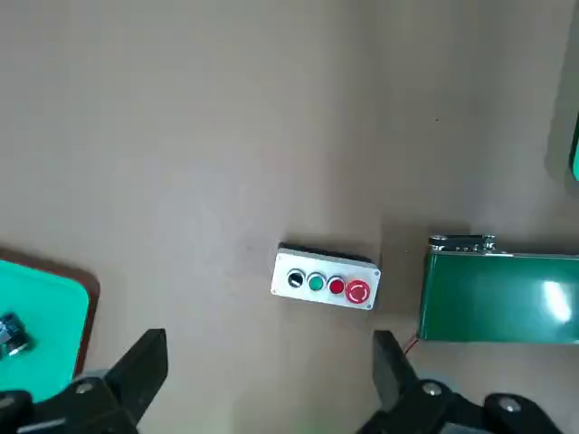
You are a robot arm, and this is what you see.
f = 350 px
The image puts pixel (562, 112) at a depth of 59 centimetres.
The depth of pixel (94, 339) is 65 centimetres.
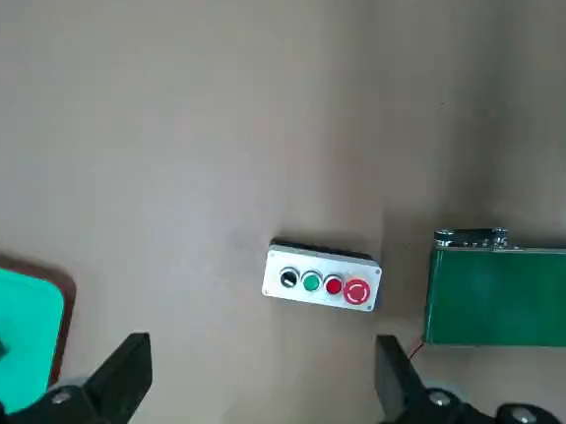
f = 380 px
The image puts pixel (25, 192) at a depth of 60 centimetres.
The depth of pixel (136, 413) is 67 centimetres.
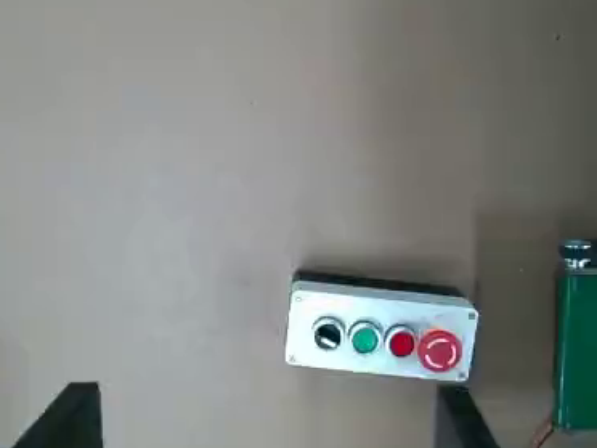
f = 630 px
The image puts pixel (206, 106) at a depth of 59 centimetres.
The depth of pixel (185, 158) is 60 centimetres.
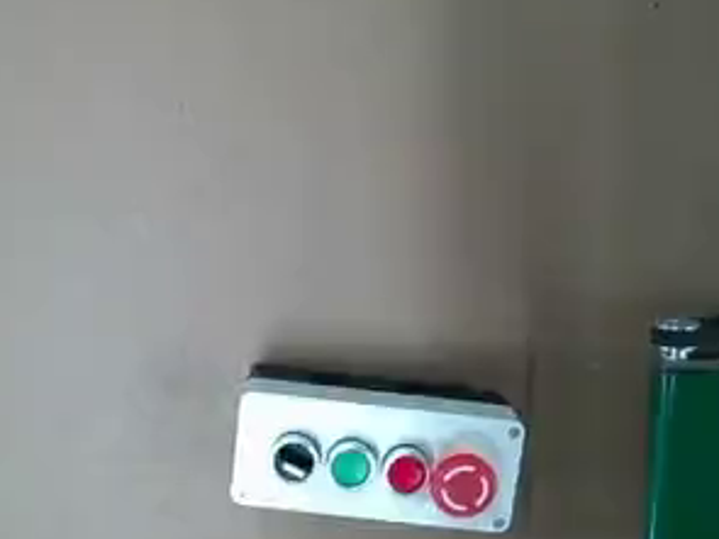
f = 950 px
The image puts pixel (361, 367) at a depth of 62 centimetres.
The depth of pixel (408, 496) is 55 centimetres.
